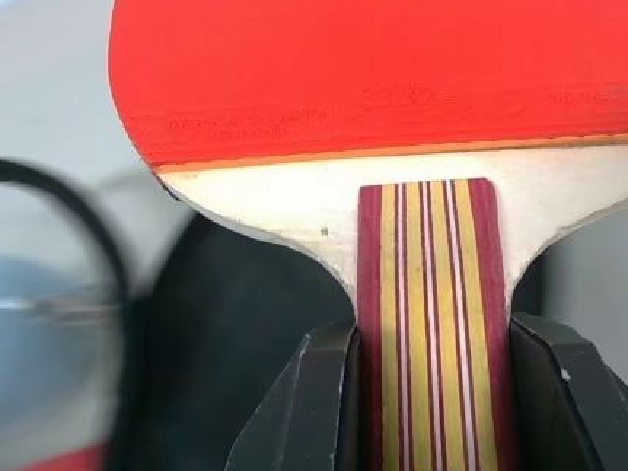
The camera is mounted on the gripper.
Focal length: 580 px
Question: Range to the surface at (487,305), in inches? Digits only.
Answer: 3.4

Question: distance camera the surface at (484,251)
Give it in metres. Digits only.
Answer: 0.092

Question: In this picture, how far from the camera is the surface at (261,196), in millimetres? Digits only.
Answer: 112

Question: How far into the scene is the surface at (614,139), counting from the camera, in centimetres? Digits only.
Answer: 10.3

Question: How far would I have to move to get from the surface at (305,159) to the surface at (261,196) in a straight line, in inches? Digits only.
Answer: 0.4

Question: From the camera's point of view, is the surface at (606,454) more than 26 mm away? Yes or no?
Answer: yes

